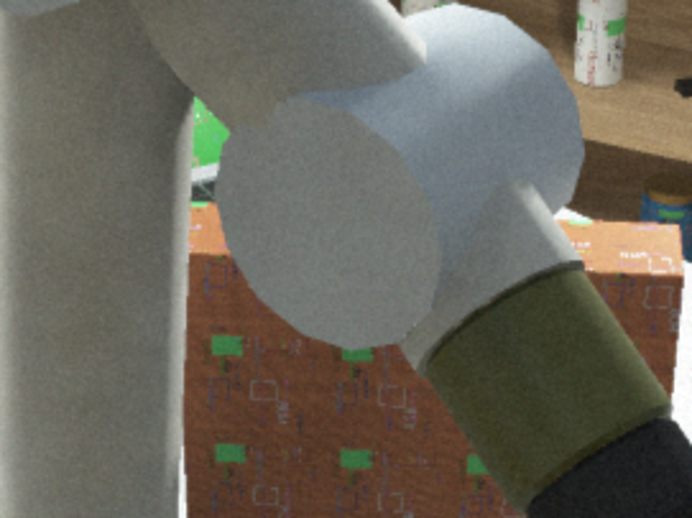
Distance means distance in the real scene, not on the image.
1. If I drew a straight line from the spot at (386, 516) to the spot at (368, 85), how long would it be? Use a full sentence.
The 3D distance between the spot at (386, 516) and the spot at (368, 85) comes to 31.1 cm.
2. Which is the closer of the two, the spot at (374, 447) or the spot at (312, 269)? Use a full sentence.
Depth-wise, of the spot at (374, 447) and the spot at (312, 269), the nearer is the spot at (312, 269).
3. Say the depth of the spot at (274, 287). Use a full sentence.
The camera is separated from the spot at (274, 287) by 81.5 cm.
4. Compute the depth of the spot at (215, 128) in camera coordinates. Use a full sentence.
The camera sees the spot at (215, 128) at a depth of 166.9 cm.
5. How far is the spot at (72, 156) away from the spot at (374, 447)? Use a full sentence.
A straight line from the spot at (72, 156) to the spot at (374, 447) would be 27.0 cm long.
